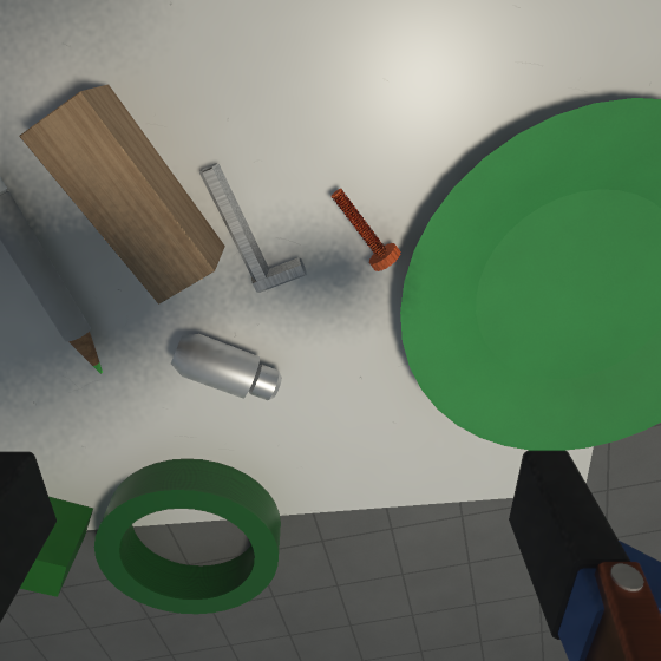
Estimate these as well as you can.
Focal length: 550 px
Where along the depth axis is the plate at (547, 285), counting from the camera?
25.8 cm.
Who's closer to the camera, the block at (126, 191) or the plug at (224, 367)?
The block.
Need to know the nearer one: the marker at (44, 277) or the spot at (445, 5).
The spot at (445, 5).
